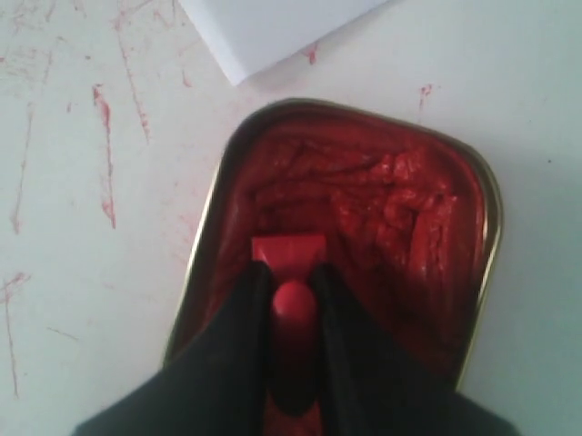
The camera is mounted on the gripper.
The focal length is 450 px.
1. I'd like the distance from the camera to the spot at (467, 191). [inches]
Roughly 5.4in.
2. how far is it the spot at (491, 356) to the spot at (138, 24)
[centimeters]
Roughly 16.2cm.
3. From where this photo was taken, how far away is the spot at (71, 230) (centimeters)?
Roughly 15.0cm.
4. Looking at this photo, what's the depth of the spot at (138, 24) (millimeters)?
Roughly 149mm.
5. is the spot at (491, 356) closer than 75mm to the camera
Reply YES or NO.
NO.
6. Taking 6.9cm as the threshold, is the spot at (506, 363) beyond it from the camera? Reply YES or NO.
YES.
